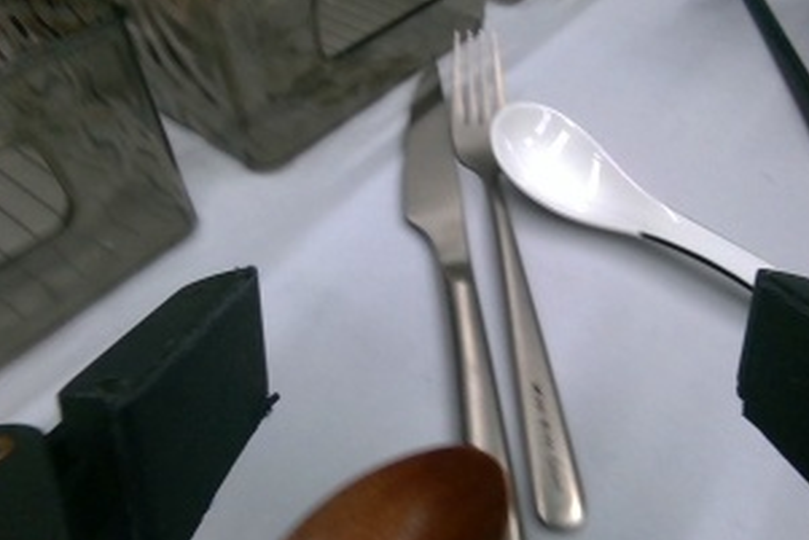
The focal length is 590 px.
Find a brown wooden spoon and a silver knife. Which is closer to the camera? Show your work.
Brown wooden spoon: pixel (409, 527), depth ≈ 12.3 cm
Silver knife: pixel (434, 200), depth ≈ 21.1 cm
Compare the depths: 12.3 < 21.1
Closer: brown wooden spoon
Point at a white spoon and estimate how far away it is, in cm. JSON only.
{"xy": [557, 162], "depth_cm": 21.0}
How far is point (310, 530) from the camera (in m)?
0.12
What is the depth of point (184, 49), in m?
0.20
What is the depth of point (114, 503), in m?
0.06
